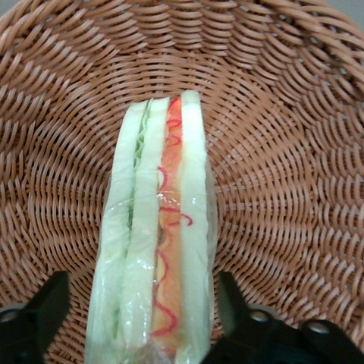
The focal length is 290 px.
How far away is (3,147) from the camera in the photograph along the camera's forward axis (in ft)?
0.648

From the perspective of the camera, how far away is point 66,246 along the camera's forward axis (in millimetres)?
225

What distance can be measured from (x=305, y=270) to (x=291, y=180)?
6.8 centimetres

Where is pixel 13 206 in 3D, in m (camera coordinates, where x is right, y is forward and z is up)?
(-0.128, 0.216, -0.018)

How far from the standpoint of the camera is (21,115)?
0.639ft

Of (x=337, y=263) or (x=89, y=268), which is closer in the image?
(x=337, y=263)

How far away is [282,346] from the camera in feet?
0.331

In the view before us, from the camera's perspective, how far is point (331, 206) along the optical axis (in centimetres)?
20.4

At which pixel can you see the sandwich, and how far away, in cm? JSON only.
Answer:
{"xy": [158, 228], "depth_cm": 13.0}

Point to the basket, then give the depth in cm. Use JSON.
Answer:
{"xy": [302, 152], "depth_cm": 20.5}

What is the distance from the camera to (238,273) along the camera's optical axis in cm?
22.3

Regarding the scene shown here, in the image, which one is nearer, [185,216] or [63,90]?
[185,216]

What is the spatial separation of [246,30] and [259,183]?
9.8cm

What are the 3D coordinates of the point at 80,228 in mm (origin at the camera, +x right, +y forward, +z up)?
(-78, 221, -35)

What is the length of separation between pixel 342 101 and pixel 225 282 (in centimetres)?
12.2

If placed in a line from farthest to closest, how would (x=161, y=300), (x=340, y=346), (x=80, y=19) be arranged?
(x=80, y=19) > (x=161, y=300) > (x=340, y=346)

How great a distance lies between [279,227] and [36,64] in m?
0.196

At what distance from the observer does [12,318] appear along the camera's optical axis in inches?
4.07

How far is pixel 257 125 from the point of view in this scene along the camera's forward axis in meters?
0.201
